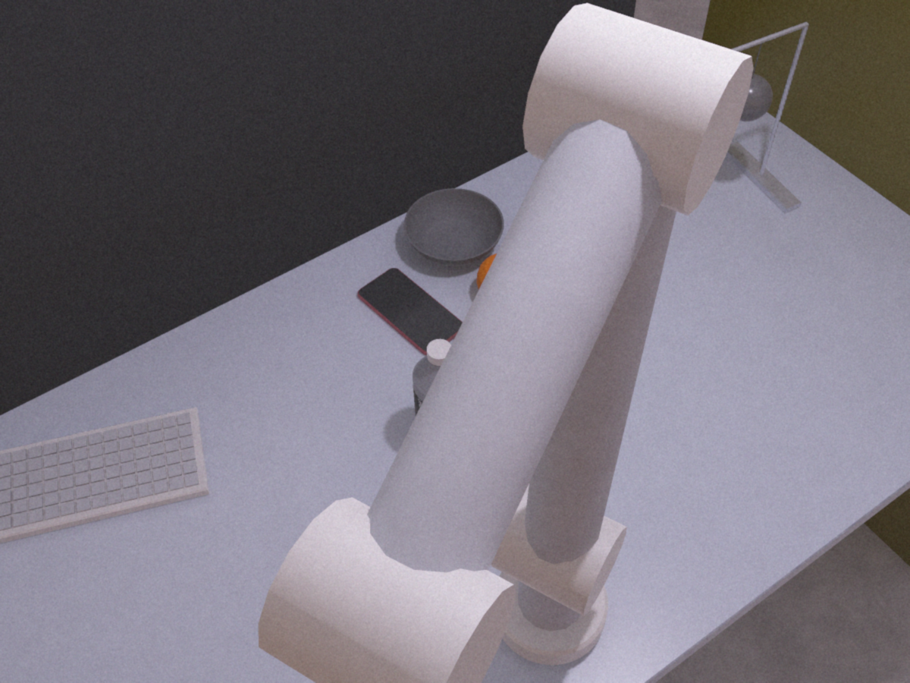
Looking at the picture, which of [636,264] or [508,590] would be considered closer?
[508,590]

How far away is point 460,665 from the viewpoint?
1.715ft

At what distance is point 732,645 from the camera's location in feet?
6.190

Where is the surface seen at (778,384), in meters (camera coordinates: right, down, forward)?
(0.437, 0.058, 1.379)

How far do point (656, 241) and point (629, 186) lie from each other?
99 millimetres

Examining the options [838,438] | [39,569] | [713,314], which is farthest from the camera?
[713,314]

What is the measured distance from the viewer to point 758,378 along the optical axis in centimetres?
138.6

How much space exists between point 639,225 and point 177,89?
1014 mm

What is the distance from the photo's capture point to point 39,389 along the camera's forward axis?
1.657 meters

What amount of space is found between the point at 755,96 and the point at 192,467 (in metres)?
0.911

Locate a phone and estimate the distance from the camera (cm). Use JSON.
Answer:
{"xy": [409, 309], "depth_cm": 145.8}

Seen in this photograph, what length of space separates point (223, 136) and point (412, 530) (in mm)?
1119

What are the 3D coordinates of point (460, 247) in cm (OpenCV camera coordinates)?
(0.9, -14.1, 153.5)

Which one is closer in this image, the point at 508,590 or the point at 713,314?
the point at 508,590

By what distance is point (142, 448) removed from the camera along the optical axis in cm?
131.0

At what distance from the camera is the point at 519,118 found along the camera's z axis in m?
1.924

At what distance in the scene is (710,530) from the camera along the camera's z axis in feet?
4.094

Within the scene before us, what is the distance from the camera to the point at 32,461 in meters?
1.301

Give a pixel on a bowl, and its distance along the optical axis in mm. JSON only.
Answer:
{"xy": [453, 226], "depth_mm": 1562}
